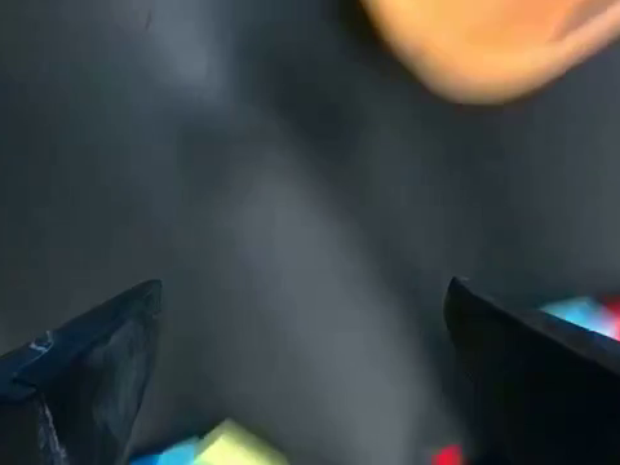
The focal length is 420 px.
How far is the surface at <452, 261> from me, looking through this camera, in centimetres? 27 cm
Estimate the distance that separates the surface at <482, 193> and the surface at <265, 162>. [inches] 5 in
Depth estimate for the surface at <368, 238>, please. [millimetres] 256 mm
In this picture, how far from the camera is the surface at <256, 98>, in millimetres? 221 mm
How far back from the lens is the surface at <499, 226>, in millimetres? 260 mm
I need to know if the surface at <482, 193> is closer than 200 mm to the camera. no
